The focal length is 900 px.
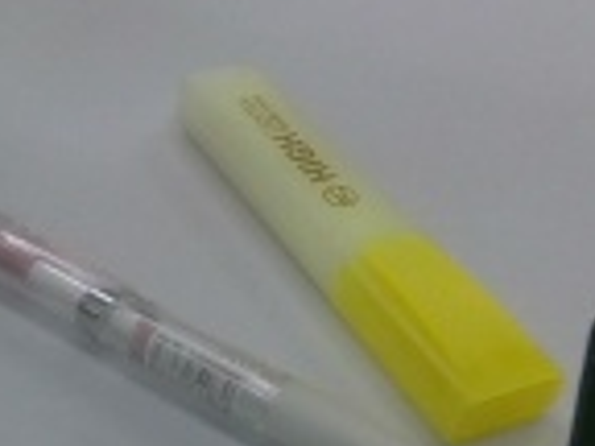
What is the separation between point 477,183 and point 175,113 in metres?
0.078

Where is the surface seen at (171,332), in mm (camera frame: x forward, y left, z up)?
(168, 24, -20)

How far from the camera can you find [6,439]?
15.4cm

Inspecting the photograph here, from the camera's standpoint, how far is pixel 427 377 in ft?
0.556

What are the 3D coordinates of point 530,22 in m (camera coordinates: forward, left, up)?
(0.309, -0.069, 0.061)

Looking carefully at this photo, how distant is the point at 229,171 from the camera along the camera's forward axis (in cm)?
22.0

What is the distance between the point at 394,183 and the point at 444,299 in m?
0.059

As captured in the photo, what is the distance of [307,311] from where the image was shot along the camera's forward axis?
7.55 inches

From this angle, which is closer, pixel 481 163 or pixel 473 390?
pixel 473 390

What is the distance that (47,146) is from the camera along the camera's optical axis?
227mm

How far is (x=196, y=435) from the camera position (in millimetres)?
161

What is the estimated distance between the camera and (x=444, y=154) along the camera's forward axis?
0.803ft

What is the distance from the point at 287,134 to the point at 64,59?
0.085m

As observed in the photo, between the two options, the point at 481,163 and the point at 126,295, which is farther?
the point at 481,163

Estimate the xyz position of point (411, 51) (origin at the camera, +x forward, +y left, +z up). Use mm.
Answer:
(287, -31, 50)

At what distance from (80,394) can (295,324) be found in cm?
4.7

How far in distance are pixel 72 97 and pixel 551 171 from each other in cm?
12.4

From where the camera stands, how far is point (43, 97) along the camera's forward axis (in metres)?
0.246

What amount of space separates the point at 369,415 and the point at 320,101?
0.111 m

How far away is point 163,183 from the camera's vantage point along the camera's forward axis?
0.725 feet
